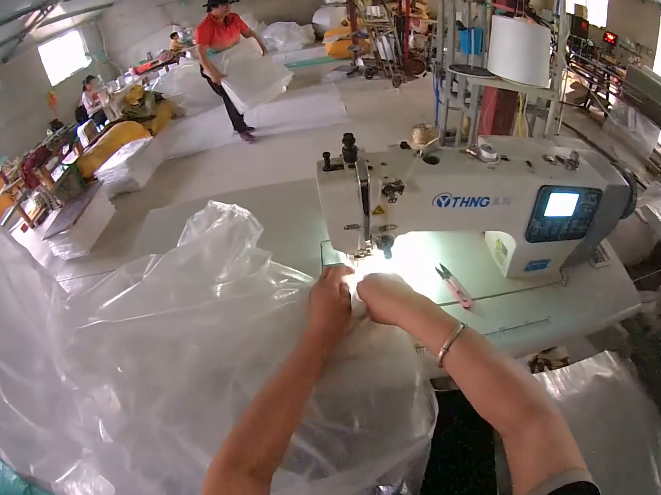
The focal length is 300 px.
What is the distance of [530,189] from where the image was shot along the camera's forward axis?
344mm

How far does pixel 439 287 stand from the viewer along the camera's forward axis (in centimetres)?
47.8

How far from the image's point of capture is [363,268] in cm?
52.3

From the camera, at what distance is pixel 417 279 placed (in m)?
0.49

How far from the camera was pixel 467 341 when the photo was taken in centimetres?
30.9

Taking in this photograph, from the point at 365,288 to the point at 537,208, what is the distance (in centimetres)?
28.3

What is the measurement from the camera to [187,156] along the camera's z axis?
2.21m

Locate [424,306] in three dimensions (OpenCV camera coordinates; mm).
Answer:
(120, 74, 370)

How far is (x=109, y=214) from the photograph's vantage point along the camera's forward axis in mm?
1952

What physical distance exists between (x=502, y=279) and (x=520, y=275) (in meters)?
0.04

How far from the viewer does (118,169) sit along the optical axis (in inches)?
79.06

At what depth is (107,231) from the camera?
74.46 inches

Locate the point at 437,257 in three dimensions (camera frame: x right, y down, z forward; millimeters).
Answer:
(196, 17, 531)

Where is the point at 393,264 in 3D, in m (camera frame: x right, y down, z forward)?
(0.111, 0.029, 0.526)
